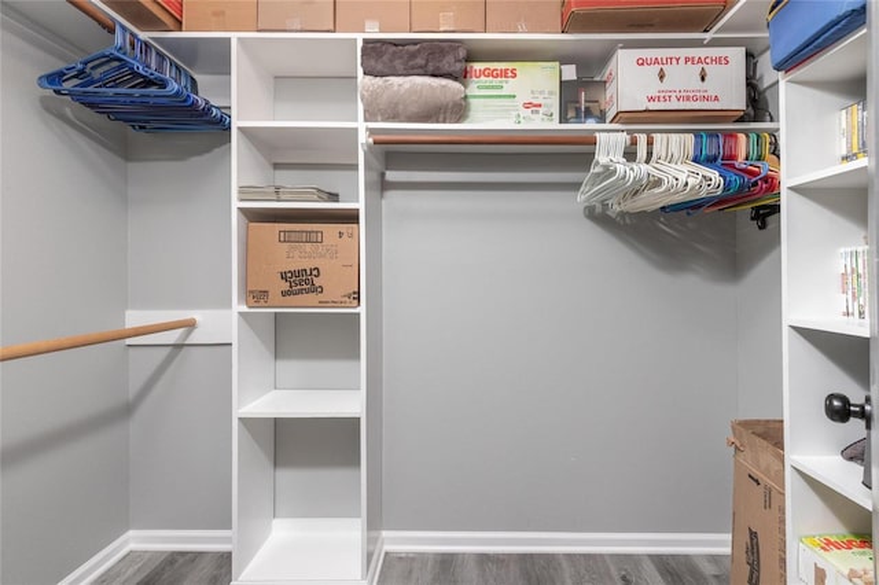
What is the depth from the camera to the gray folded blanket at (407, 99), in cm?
173.1
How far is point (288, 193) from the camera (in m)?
1.806
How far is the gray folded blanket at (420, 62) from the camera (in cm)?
171.1
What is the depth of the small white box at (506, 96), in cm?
182.1
